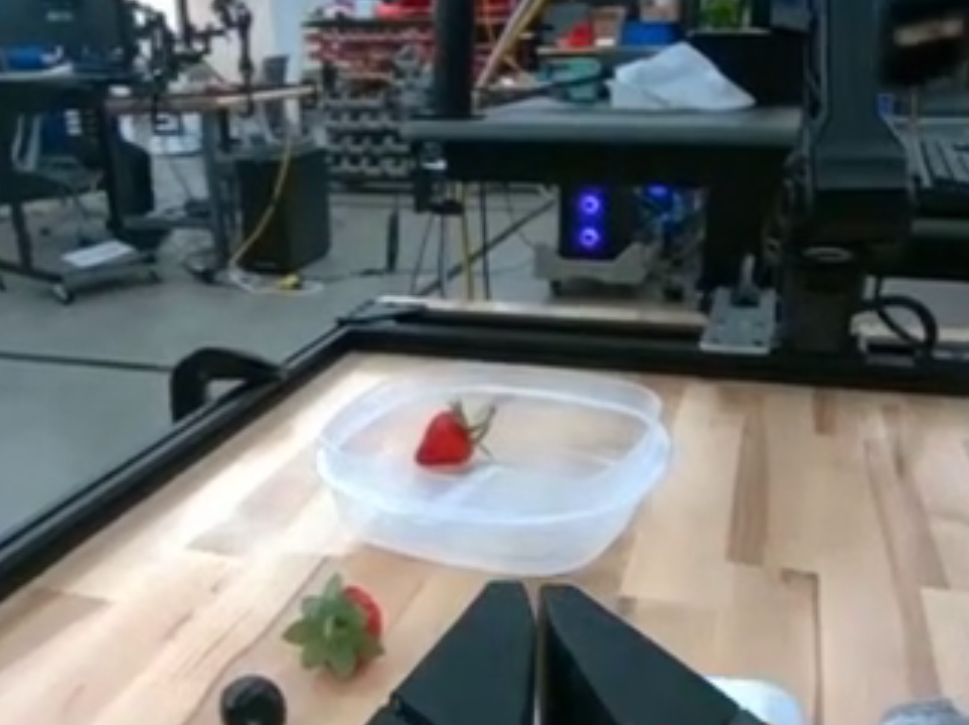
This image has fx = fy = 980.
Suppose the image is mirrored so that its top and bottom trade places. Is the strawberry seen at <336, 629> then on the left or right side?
left
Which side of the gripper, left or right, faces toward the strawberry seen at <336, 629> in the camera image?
left
